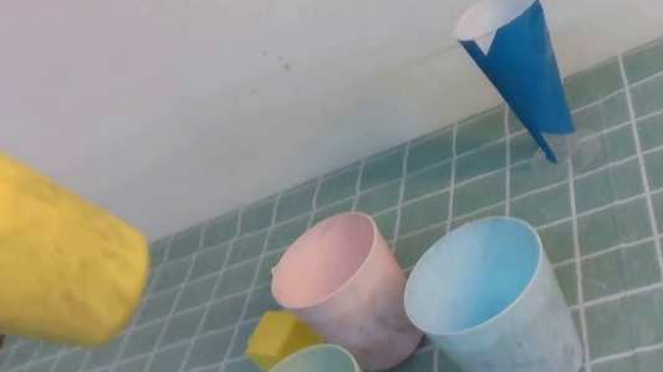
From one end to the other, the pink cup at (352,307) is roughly 10.4 cm.
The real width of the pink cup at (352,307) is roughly 7.0 cm.
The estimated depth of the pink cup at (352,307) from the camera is 45.7 cm.
